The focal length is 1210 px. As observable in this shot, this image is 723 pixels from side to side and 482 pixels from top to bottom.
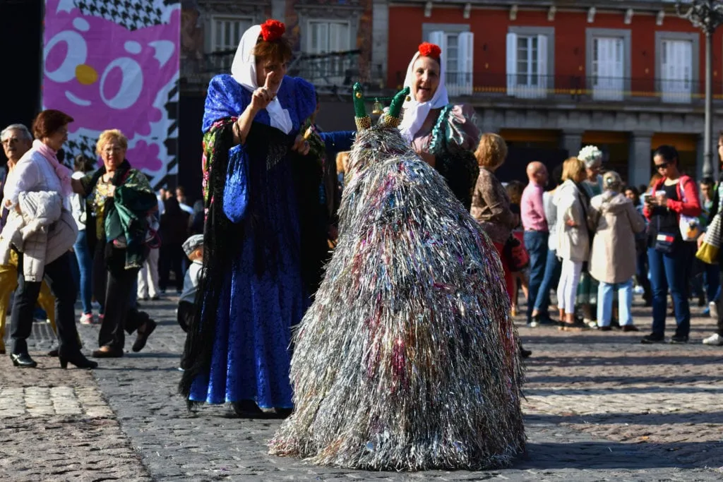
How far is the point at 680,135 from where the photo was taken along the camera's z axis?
41281 mm

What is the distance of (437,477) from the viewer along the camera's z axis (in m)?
4.55

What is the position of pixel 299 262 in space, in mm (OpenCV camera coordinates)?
(-323, 113, 6250)

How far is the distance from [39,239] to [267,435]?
337 centimetres

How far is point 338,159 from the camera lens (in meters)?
9.02

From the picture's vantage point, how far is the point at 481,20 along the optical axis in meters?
40.8

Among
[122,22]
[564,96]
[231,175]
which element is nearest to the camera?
[231,175]

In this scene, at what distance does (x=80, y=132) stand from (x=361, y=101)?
16.2 meters

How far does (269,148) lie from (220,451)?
65.9 inches

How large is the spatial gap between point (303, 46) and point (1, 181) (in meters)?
28.8

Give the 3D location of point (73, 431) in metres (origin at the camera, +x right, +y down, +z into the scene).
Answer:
(-1.39, 0.92, 5.82)

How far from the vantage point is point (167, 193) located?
64.4 ft

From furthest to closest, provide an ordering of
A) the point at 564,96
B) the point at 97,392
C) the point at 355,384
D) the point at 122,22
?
the point at 564,96 → the point at 122,22 → the point at 97,392 → the point at 355,384

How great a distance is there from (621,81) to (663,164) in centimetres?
3105

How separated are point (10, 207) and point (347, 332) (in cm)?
456

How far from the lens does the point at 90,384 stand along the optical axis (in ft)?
25.5

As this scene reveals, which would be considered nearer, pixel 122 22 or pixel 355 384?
pixel 355 384

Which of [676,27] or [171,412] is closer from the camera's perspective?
[171,412]

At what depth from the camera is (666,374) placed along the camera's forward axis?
8.73m

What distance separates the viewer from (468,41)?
40375 mm

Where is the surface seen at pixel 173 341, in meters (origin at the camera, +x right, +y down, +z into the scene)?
(-1.70, 0.91, 10.91)

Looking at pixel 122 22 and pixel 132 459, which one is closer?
pixel 132 459

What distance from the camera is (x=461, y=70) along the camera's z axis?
133 ft
